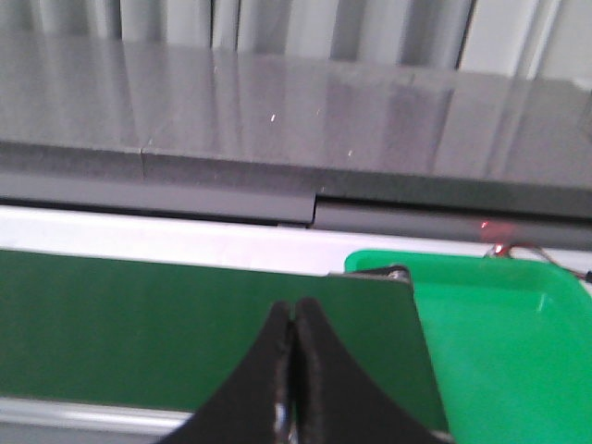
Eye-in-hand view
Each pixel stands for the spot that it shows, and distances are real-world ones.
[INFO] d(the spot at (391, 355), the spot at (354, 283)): 8.4 cm.
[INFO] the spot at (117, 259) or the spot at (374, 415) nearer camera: The spot at (374, 415).
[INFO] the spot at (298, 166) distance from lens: 56.4 cm.
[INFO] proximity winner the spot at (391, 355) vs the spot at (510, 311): The spot at (391, 355).
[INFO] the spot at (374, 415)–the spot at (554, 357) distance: 45.8 cm.
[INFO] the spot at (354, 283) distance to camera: 40.9 cm.
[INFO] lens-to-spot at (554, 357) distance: 44.2 cm.
